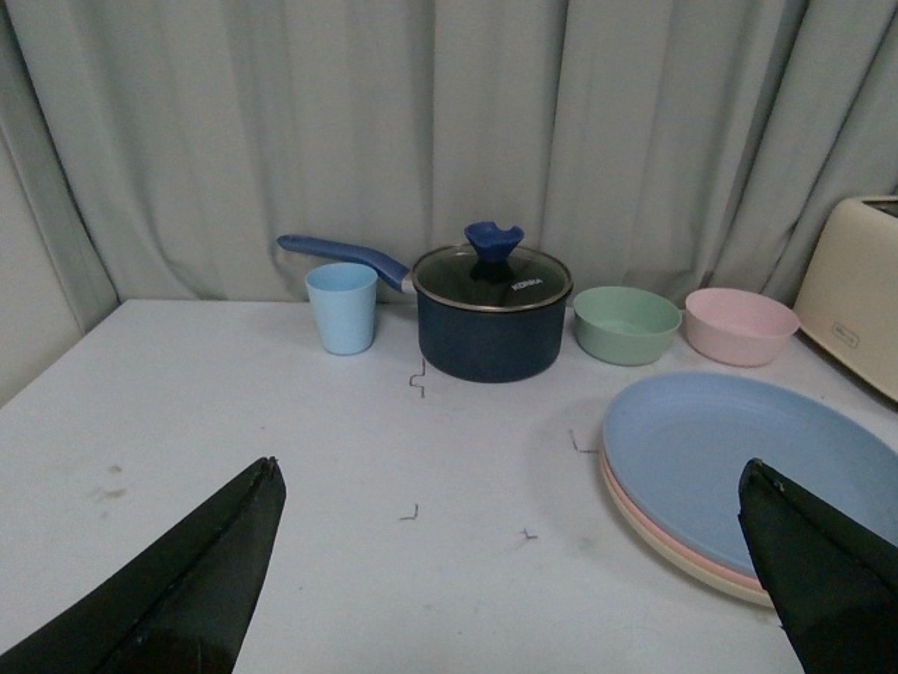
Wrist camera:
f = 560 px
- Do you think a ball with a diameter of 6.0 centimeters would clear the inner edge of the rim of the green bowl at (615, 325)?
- Yes
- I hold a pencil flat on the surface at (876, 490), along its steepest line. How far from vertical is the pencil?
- Roughly 51°
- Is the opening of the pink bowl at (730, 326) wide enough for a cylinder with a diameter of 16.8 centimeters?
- No
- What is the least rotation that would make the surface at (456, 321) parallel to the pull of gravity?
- Roughly 5°
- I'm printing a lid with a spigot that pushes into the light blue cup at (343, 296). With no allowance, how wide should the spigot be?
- Roughly 6.9 centimeters
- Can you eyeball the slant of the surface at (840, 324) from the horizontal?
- Roughly 87°
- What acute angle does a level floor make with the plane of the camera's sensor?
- Roughly 60°
